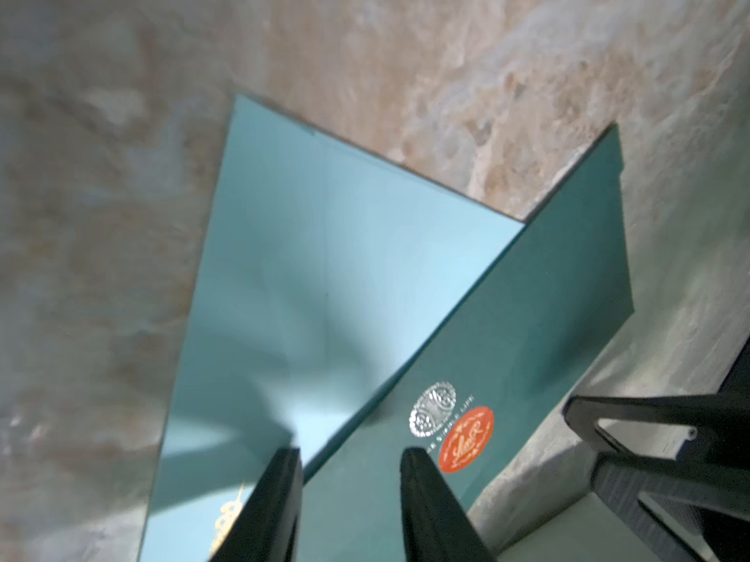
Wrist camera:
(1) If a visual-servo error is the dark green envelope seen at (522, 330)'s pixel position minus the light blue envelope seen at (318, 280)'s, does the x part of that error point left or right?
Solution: right
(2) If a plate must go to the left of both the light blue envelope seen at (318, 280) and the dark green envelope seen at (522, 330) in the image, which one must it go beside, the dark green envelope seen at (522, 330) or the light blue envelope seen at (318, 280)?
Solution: the light blue envelope
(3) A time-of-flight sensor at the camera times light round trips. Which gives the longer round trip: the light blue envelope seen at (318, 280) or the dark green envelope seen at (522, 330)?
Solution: the dark green envelope
